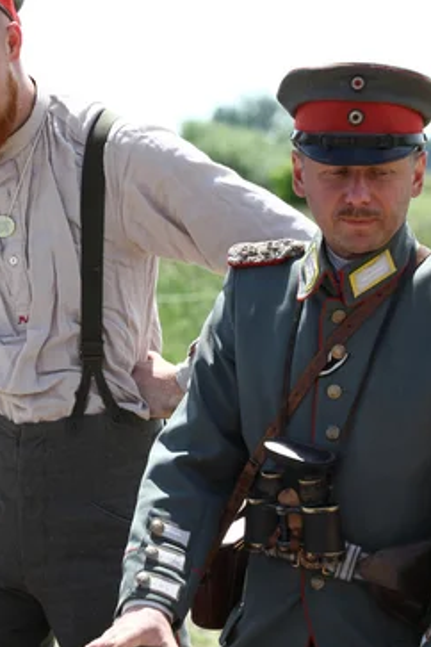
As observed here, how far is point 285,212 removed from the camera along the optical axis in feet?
12.0

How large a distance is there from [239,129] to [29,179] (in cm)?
3946

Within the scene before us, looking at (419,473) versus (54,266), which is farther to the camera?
(54,266)

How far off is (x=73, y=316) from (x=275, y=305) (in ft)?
2.91

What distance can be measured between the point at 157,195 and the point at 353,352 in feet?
3.39

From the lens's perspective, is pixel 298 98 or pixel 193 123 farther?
pixel 193 123

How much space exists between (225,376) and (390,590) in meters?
0.50

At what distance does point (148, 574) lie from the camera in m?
2.76

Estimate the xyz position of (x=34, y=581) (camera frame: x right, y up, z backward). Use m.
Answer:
(-0.42, -0.60, -3.72)

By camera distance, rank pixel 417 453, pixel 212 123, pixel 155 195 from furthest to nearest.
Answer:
pixel 212 123
pixel 155 195
pixel 417 453

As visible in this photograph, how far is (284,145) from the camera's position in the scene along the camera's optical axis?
1565 inches

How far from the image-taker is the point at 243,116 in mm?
45679

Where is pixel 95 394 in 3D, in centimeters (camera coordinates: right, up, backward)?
(-28, -16, -371)

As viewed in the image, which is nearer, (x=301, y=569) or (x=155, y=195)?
(x=301, y=569)

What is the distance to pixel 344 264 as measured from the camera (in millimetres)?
2841

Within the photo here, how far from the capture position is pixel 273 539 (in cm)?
279

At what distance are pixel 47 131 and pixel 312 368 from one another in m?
1.23

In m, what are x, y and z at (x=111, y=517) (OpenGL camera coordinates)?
(-0.24, -0.45, -3.74)

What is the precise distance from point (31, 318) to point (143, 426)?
37 centimetres

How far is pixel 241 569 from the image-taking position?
9.60ft

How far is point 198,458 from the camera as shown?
2.87 metres

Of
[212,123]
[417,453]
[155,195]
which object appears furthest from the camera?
[212,123]

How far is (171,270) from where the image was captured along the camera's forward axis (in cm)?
1308
